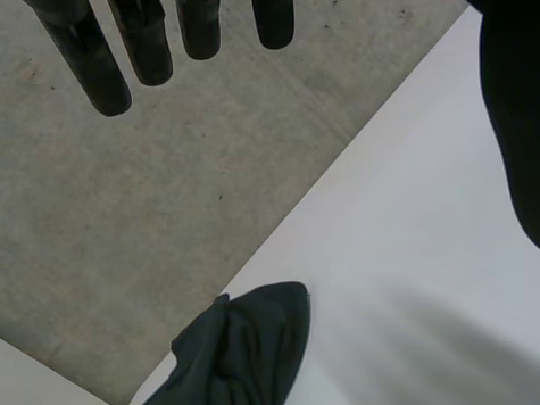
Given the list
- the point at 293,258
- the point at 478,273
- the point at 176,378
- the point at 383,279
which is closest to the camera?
the point at 478,273

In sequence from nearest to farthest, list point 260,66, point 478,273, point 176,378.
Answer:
point 478,273, point 176,378, point 260,66

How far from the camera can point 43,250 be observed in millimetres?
652

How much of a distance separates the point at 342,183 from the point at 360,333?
302 millimetres

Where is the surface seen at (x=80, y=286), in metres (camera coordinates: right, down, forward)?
(-0.282, 0.125, 0.670)

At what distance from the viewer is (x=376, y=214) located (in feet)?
1.56

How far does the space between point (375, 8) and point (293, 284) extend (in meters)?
0.49

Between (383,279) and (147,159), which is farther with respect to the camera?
(147,159)

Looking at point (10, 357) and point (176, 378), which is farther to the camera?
point (10, 357)

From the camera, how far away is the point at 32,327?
662 mm

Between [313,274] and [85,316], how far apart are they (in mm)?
386

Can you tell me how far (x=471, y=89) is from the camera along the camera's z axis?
50.7 centimetres

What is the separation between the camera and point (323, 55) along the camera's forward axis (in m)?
0.71

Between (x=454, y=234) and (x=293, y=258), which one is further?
(x=293, y=258)

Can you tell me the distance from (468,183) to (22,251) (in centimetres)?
59.5

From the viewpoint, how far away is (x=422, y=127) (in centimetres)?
53.9

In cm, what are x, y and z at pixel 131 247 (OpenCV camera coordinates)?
(-20.8, 6.8, 67.9)

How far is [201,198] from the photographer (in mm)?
693

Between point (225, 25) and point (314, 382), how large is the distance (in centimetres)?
52.0

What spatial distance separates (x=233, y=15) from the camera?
2.187 ft

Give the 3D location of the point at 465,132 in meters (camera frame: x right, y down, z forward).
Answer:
(0.200, -0.071, 0.449)

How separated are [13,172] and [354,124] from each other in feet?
1.68

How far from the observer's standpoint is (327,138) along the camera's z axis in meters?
0.73
